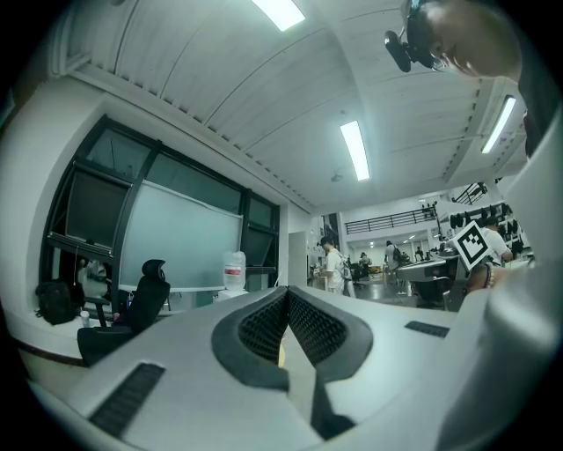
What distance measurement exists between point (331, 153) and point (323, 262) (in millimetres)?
2281

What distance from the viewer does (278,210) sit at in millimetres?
3124

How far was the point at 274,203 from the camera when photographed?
3.086m

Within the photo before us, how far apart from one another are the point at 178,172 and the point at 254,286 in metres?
2.464

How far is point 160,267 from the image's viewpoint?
2.742ft

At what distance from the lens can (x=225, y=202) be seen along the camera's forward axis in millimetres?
2172

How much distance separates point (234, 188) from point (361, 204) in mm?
3014

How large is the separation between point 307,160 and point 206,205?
5.786ft

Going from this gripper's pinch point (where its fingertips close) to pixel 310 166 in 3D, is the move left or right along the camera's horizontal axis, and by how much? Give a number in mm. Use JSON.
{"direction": "right", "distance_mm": 498}

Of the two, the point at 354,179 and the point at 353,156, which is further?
the point at 354,179

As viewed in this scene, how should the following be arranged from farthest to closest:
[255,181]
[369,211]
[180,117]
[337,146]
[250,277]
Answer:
[369,211]
[250,277]
[255,181]
[337,146]
[180,117]

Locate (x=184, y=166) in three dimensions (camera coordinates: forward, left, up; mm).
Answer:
(1626, 1456, 861)

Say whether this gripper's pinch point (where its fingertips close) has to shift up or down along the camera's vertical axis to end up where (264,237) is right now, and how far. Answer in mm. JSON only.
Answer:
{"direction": "down", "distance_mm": 225}

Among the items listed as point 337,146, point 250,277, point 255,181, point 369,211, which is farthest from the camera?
point 369,211

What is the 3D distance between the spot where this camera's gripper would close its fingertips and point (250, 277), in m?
2.708

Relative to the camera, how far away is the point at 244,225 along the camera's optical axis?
7.328 ft

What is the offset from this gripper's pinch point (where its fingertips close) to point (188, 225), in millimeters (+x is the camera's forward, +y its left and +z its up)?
(1450, 1253, 27)

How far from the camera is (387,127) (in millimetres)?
1286

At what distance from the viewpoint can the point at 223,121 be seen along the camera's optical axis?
1402 millimetres

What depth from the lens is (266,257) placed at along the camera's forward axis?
9.255 feet

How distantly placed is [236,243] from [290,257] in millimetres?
1099

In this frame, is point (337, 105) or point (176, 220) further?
point (176, 220)

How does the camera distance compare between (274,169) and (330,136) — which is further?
(274,169)

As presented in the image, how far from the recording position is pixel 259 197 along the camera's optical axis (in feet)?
9.008

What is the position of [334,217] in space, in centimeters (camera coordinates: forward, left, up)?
(543.5, -221.5, 29.1)

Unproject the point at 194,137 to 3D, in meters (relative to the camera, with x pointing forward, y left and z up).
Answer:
(1.359, 1.129, 1.111)

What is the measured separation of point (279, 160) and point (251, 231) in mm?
1355
